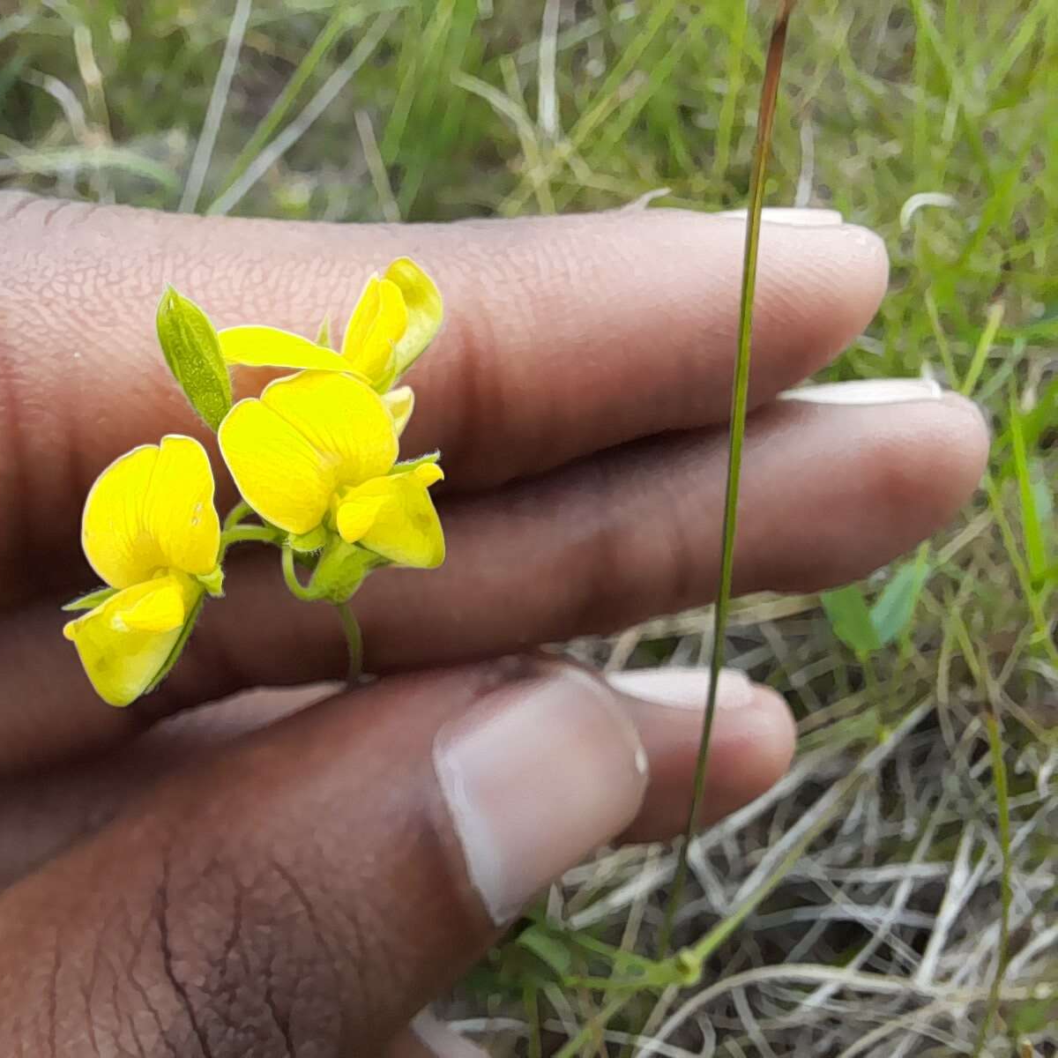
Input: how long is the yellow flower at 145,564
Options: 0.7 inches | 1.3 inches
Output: 0.7 inches
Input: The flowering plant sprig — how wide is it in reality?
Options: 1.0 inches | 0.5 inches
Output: 1.0 inches
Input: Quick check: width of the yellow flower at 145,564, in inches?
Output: 0.3 inches
